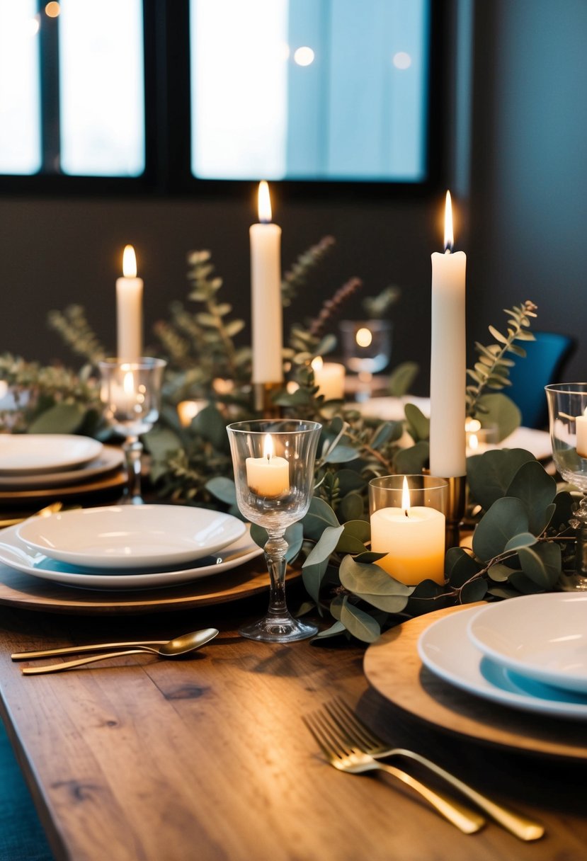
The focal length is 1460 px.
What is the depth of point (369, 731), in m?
0.96
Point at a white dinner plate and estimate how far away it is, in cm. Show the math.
Location: (131, 535)
Endpoints: (19, 537), (243, 532)
Size in pixels = sqrt((243 - 19)^2 + (537 - 532)^2) = 224 px
Real size ≈ 20.1 cm
Depth = focal length * real size / size in pixels = 1460 * 20.1 / 224 = 131.0 cm
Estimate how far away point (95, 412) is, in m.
1.84
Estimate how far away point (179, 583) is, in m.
1.18
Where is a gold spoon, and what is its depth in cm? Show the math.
Location: (160, 650)
Endpoints: (14, 658), (214, 638)
Size in pixels = sqrt((214 - 14)^2 + (658 - 638)^2) = 201 px
Real size ≈ 15.2 cm
Depth = focal length * real size / size in pixels = 1460 * 15.2 / 201 = 110.4 cm
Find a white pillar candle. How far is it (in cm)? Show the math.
Location: (448, 360)
Endpoints: (446, 476), (448, 195)
Size in pixels = sqrt((448 - 446)^2 + (476 - 195)^2) = 281 px
Real size ≈ 23.1 cm
Depth = focal length * real size / size in pixels = 1460 * 23.1 / 281 = 120.0 cm
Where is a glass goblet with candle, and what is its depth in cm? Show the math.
Location: (275, 505)
Endpoints: (272, 420), (280, 642)
Size in pixels = sqrt((280 - 272)^2 + (642 - 420)^2) = 222 px
Real size ≈ 17.1 cm
Depth = focal length * real size / size in pixels = 1460 * 17.1 / 222 = 112.5 cm
